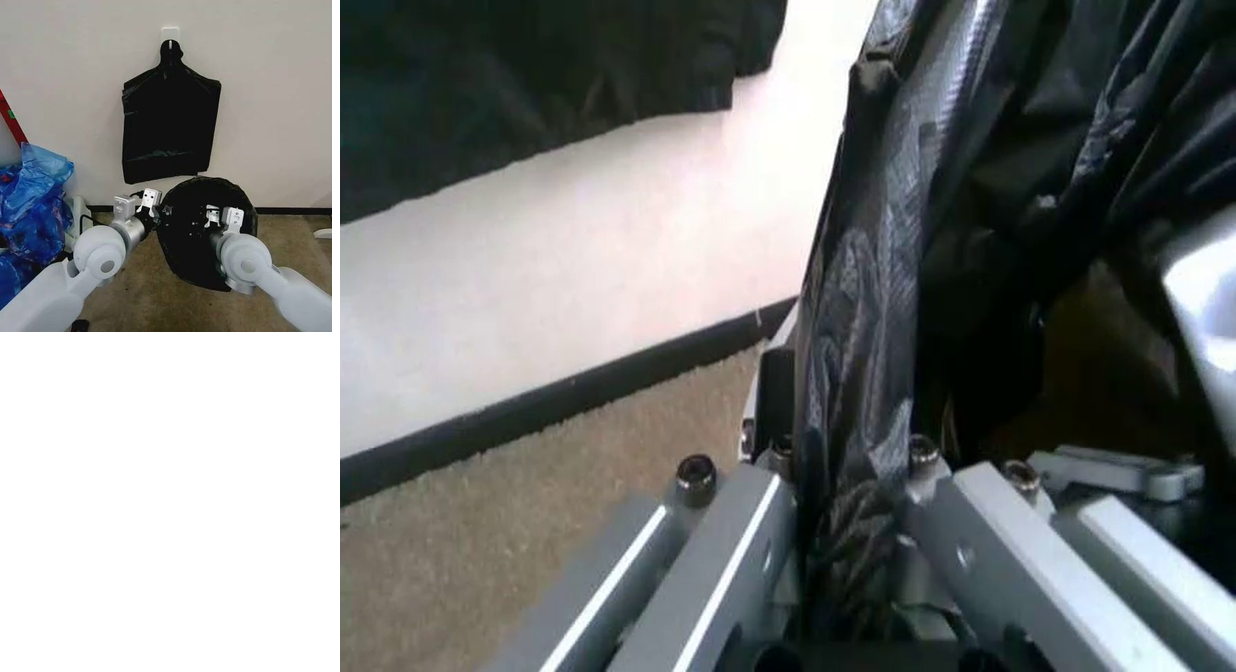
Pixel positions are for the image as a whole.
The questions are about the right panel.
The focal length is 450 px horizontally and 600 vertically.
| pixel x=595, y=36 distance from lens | 25.9 cm |
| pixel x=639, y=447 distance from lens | 54.8 cm |
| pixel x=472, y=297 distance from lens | 38.9 cm |
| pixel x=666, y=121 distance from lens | 38.2 cm |
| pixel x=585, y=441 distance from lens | 53.6 cm |
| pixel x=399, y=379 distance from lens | 40.1 cm |
